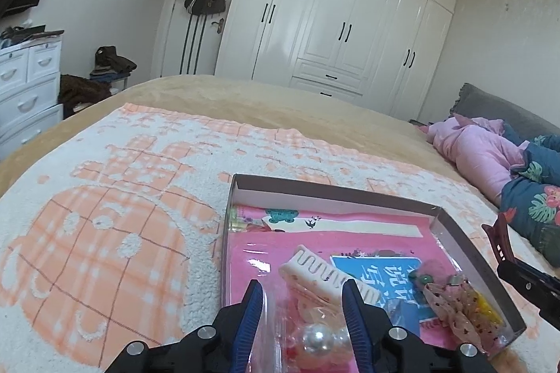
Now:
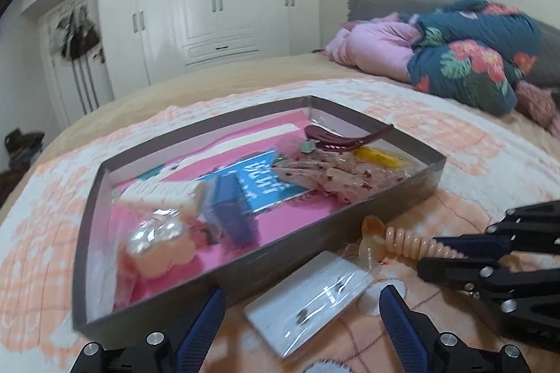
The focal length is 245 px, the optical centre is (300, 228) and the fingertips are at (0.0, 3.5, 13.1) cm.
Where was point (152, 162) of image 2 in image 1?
[286, 202]
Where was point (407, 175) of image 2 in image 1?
[503, 339]
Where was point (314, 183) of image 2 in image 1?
[444, 316]
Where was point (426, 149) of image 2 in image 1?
[515, 313]
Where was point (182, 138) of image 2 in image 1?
[323, 195]
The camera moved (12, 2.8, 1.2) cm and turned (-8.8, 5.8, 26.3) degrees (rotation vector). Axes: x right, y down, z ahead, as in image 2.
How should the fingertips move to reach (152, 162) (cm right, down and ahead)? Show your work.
Same point in image 1: (286, 202)
Lens distortion: too large to triangulate
Estimated depth ≈ 25.3 cm
Right of the camera ≈ -18.2 cm
Down from the camera ≈ -8.1 cm
Offset = (right, down, depth) - fingertips = (-18.2, -8.1, 25.3) - (0.0, 3.5, 13.1) = (-18.2, -11.6, 12.2) cm
Is that point where the fingertips would close? no
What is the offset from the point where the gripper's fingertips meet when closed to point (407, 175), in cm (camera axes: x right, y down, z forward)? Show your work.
Same point in image 1: (503, 339)
Lens distortion: too large to triangulate
Estimated depth ≈ 18.7 cm
Right of the camera ≈ 8.8 cm
Down from the camera ≈ -4.4 cm
Offset = (right, down, depth) - fingertips = (8.8, -4.4, 18.7) - (0.0, 3.5, 13.1) = (8.8, -7.9, 5.6) cm
Is that point where the fingertips would close? no
